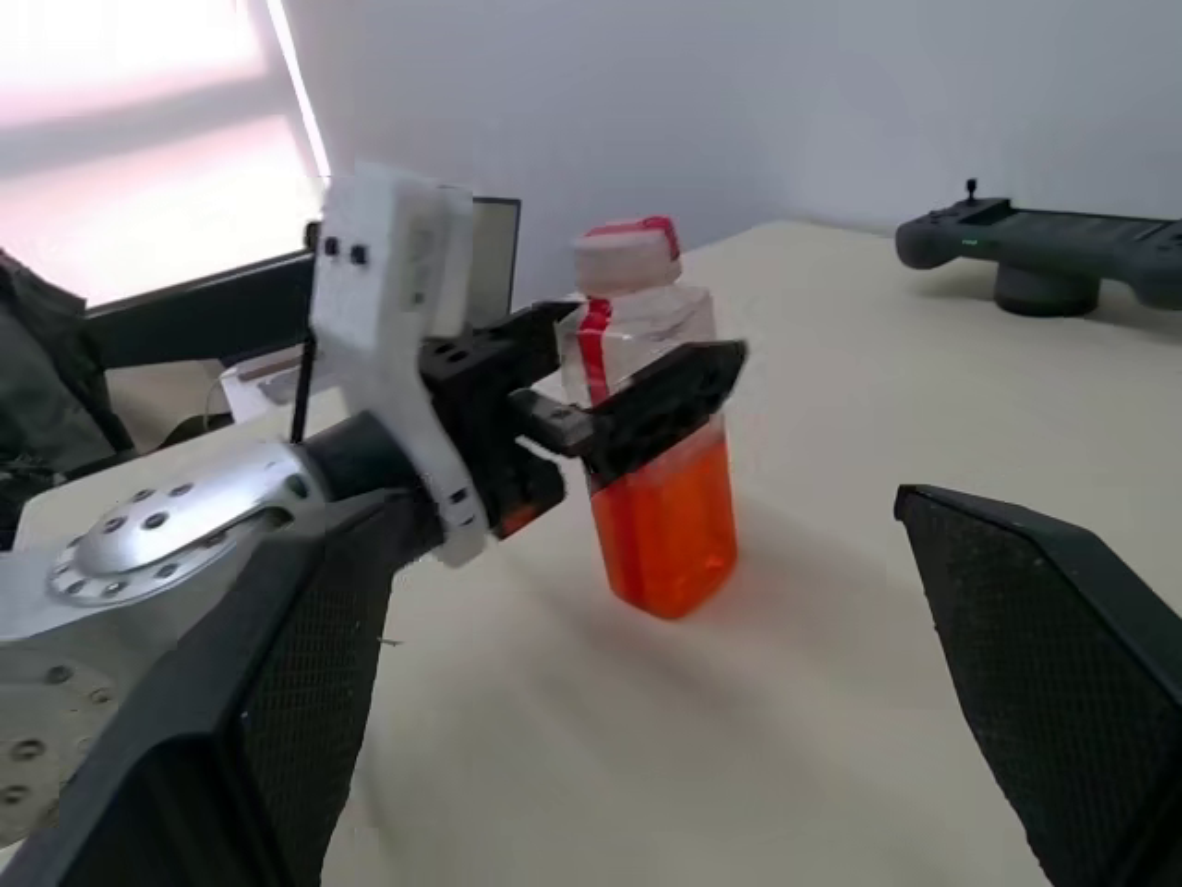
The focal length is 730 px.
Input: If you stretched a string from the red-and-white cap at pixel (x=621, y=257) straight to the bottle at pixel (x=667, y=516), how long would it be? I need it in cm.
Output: 10.1 cm
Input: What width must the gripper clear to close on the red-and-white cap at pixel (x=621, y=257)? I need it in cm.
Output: 3.8 cm
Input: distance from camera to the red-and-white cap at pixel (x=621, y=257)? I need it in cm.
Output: 26.1 cm
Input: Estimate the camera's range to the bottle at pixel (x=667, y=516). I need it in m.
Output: 0.289 m
